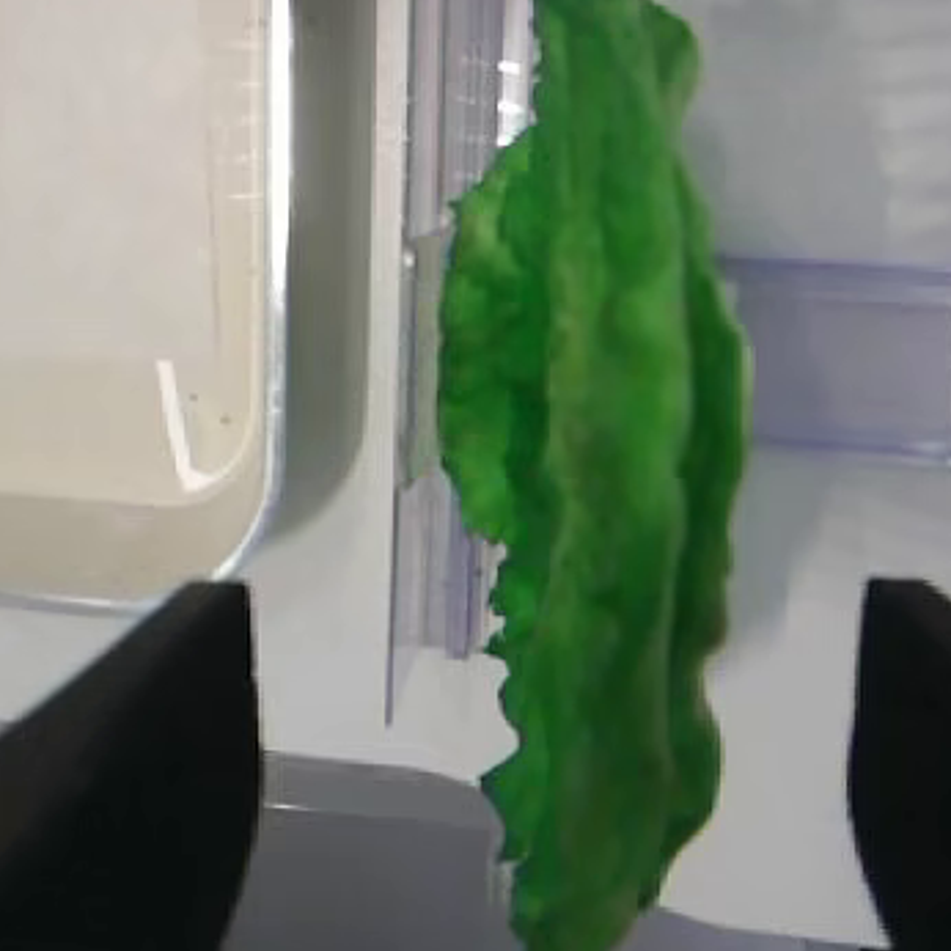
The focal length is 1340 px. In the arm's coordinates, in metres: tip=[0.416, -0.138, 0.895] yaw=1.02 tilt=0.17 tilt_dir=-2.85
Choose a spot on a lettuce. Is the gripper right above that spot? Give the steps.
Lettuce: at (589, 336)
Spot straight below the gripper: (571, 593)
Gap right in the image ~ 0.001 m
Gap up in the image ~ 0.025 m
Image right, in the arm's axes = (cos(yaw), sin(yaw)) = (cos(1.02), sin(1.02)) = (0.523, 0.852)
Image up, in the arm's axes = (-sin(yaw), cos(yaw)) = (-0.852, 0.523)
Move = gap right * image right + gap up * image up = 0.001 * (0.523, 0.852) + 0.025 * (-0.852, 0.523) = (-0.021, 0.014) m
New position = tip + move = (0.416, -0.138) + (-0.021, 0.014) = (0.395, -0.124) m
Length of the move = sqrt((-0.021)**2 + 0.014**2) = 0.025 m
Lined up (within 0.02 m)? 0.025 >= 0.02, so no
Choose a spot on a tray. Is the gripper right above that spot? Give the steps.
Tray: at (15, 394)
Spot straight below the gripper: (571, 593)
Gap right in the image ~ -0.113 m
Gap up in the image ~ -0.009 m (measured parallel to the ground, though from here the point appears above the landing spot)
Image right, in the arm's axes = (cos(yaw), sin(yaw)) = (cos(1.02), sin(1.02)) = (0.523, 0.852)
Image up, in the arm's axes = (-sin(yaw), cos(yaw)) = (-0.852, 0.523)
Move = gap right * image right + gap up * image up = -0.113 * (0.523, 0.852) + (-0.009) * (-0.852, 0.523) = (-0.051, -0.101) m
New position = tip + move = (0.416, -0.138) + (-0.051, -0.101) = (0.365, -0.239) m
Length of the move = sqrt((-0.051)**2 + (-0.101)**2) = 0.113 m
Lined up (within 0.02 m)? 0.113 >= 0.02, so no
